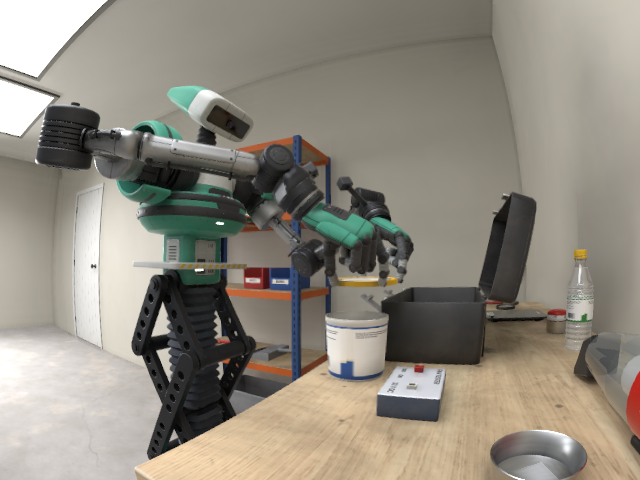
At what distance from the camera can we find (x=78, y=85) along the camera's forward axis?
2106 mm

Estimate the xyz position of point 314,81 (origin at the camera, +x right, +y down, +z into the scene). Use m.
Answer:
(-0.041, -1.177, 2.245)

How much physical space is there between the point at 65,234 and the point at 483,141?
17.312 feet

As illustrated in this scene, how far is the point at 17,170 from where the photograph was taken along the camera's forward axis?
11.369 ft

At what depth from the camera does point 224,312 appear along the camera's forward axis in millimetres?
908

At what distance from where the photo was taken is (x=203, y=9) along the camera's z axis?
155.8cm

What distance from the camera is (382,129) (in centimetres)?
200.8

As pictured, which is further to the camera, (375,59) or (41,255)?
(41,255)

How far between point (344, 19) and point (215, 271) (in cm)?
175.5

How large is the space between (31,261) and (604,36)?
6145 millimetres

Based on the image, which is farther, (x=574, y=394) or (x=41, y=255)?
(x=41, y=255)

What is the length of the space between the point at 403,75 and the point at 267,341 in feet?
6.82

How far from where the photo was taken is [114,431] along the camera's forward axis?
5.069ft

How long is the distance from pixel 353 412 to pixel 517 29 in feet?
5.28

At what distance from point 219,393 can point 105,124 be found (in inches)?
135.46

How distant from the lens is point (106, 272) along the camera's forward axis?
3248 millimetres

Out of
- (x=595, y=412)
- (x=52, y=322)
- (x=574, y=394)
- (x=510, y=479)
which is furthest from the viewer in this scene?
(x=52, y=322)

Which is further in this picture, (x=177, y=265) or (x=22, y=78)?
(x=22, y=78)

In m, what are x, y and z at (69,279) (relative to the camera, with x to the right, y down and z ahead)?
(-3.610, 0.569, 3.751)

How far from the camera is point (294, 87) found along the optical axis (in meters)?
2.31

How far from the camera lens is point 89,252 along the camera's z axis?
11.411 feet

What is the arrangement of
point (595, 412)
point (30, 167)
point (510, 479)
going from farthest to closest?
point (30, 167)
point (595, 412)
point (510, 479)

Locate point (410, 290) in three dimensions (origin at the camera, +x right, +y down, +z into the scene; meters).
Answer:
(0.273, 0.153, 0.958)
